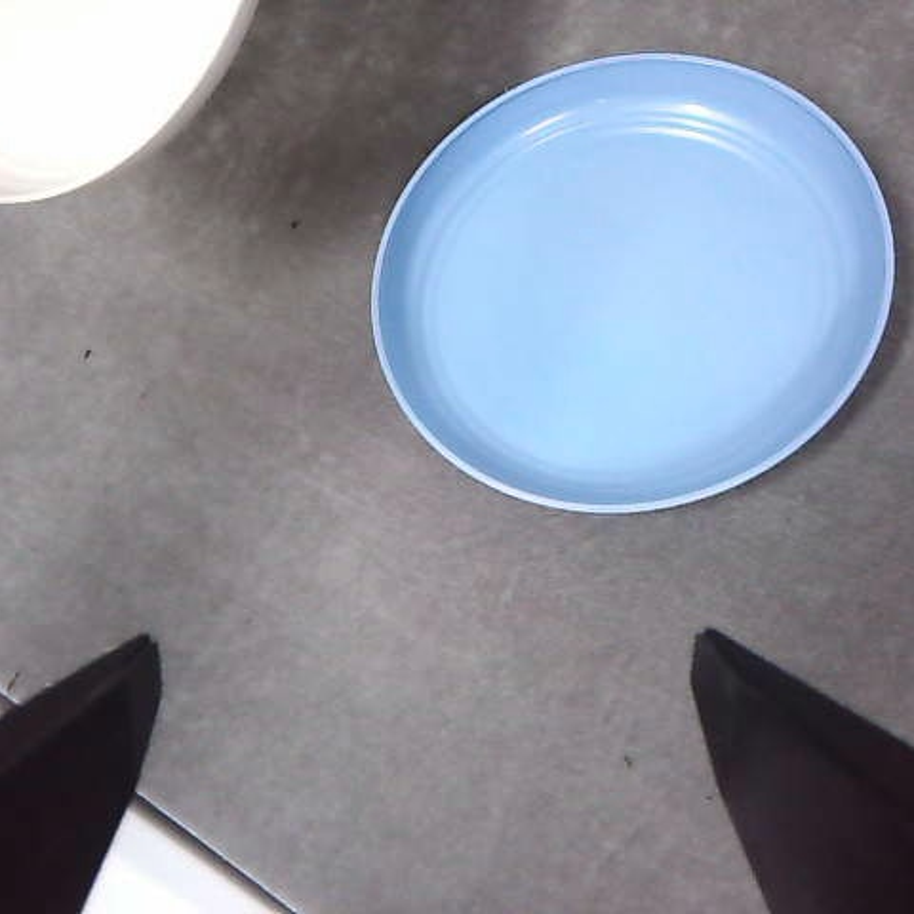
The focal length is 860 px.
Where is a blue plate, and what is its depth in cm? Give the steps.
Position in the image: (635, 277)
Opposite edges: (378, 358), (886, 209)
Size in the image = sqrt((886 - 378)**2 + (358 - 209)**2) = 529 px
True size ~ 20.0 cm
Depth = focal length * true size / size in the image = 860 * 20.0 / 529 = 32.5 cm
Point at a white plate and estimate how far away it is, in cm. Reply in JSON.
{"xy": [33, 86], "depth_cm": 36.1}
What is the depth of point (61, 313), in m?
0.44
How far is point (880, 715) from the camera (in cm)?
29.0
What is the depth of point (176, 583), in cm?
37.7
